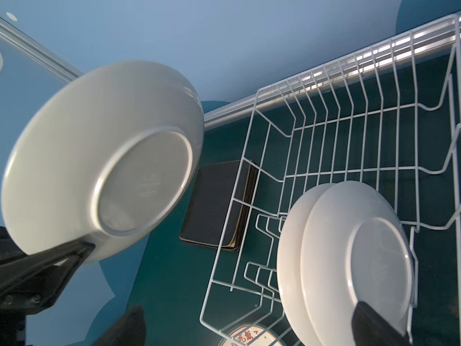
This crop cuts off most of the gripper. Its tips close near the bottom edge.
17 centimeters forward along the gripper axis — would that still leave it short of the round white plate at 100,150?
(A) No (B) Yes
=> (A) No
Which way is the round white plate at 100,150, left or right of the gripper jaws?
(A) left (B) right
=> (A) left
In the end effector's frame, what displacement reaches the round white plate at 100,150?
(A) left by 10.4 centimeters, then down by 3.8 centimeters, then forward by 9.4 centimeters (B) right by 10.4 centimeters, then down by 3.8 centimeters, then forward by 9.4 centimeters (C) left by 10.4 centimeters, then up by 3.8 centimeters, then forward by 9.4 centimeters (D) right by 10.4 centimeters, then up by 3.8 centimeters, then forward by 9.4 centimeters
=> (C) left by 10.4 centimeters, then up by 3.8 centimeters, then forward by 9.4 centimeters
